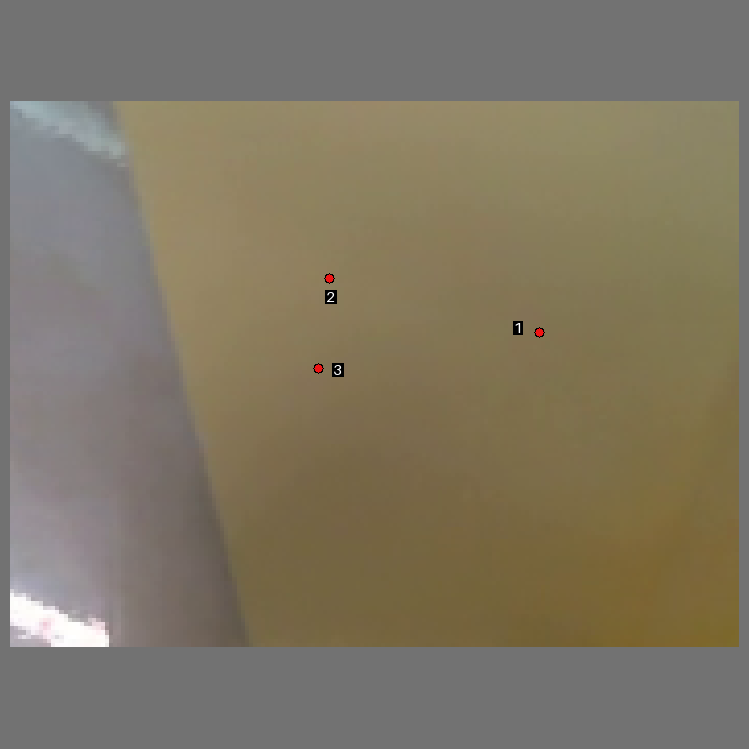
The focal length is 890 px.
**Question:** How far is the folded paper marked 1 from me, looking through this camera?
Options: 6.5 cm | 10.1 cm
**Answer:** 10.1 cm

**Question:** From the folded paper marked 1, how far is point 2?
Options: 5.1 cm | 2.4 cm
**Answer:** 2.4 cm

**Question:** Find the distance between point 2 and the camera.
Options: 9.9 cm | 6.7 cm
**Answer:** 9.9 cm

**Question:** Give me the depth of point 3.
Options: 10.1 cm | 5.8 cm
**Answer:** 10.1 cm

